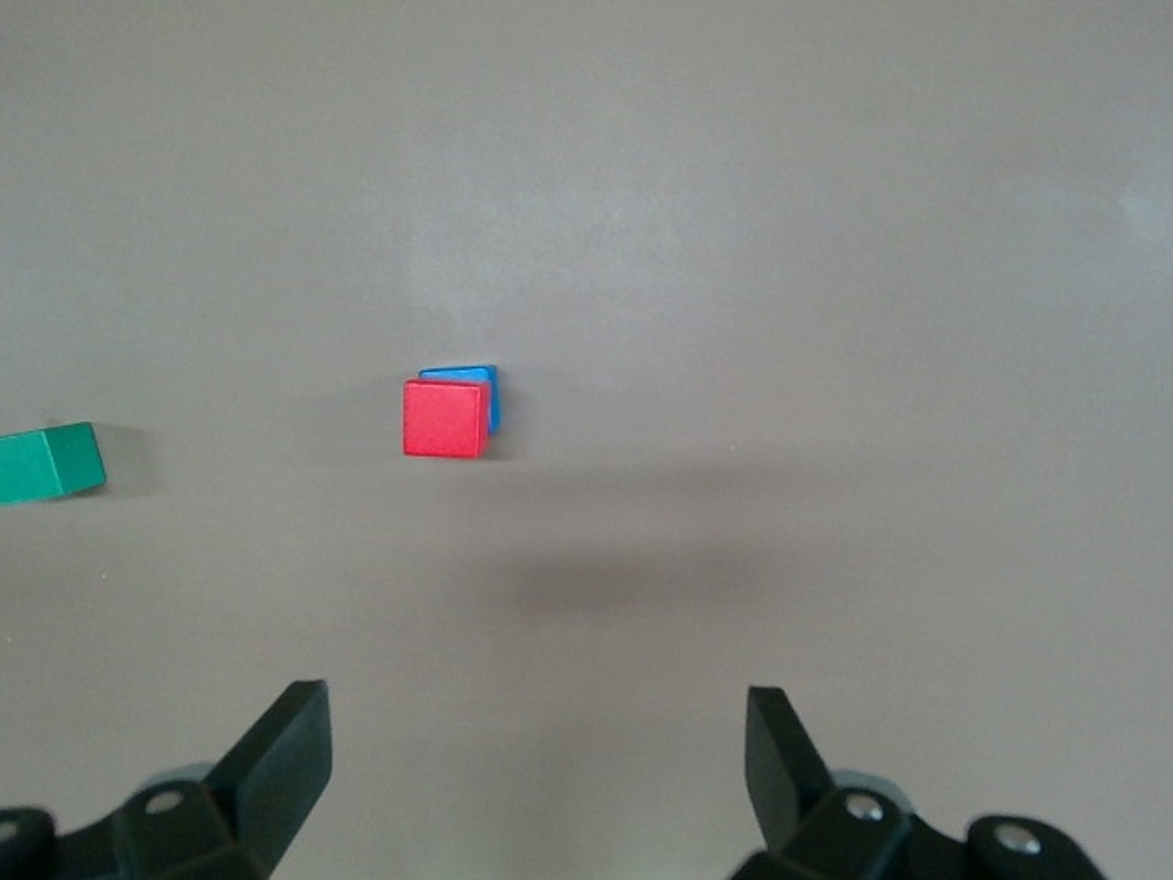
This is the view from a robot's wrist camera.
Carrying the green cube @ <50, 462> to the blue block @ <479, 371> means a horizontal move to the right in the frame.
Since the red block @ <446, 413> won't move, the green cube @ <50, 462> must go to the right in the image to meet it.
